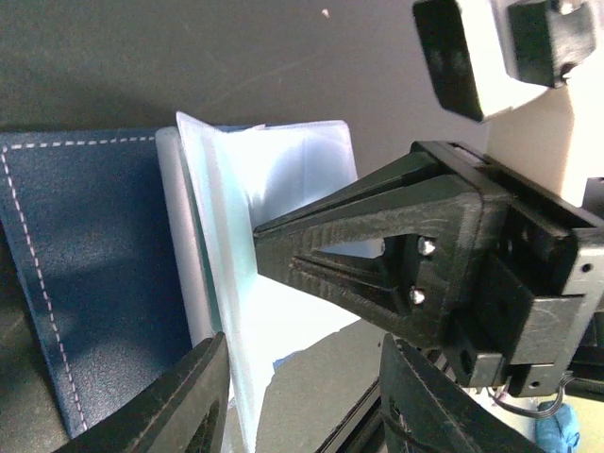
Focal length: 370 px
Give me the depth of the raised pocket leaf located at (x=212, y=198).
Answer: 112mm
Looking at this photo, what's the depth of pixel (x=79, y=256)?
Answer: 104mm
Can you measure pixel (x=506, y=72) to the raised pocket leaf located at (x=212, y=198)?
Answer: 92mm
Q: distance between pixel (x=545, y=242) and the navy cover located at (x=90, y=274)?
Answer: 128mm
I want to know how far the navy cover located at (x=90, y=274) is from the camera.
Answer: 105mm
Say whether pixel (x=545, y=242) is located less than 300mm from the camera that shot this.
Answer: Yes
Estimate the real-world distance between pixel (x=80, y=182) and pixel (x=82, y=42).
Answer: 42mm
